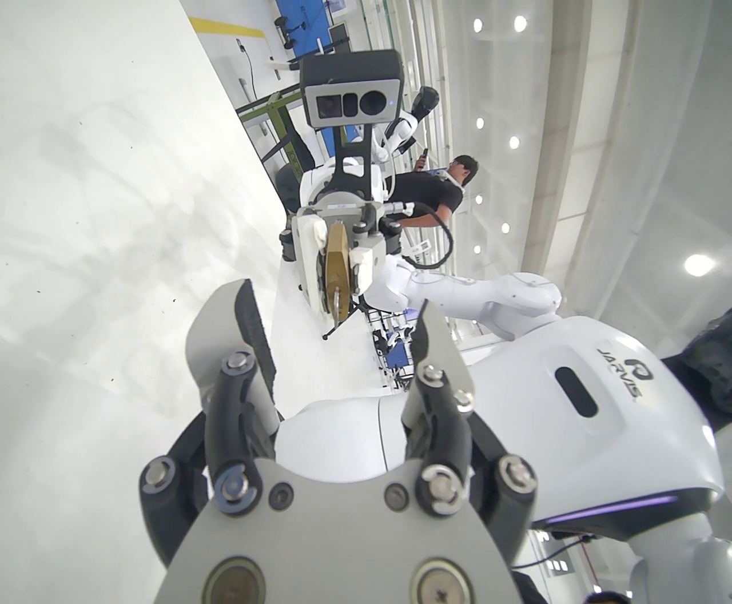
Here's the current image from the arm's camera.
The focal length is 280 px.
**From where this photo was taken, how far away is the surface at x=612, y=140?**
I'd say 292.2 cm.

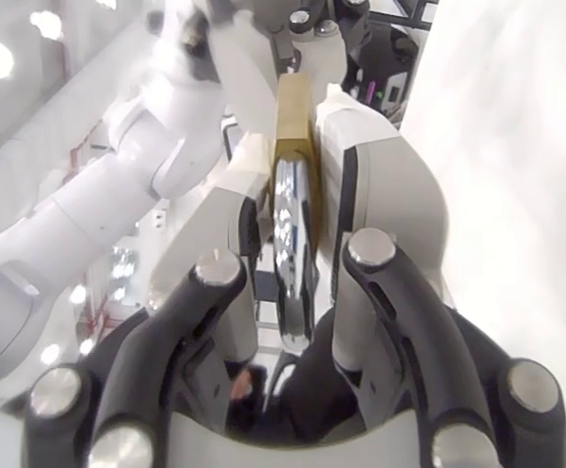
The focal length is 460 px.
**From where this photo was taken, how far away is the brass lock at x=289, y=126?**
I'd say 10.6 cm.

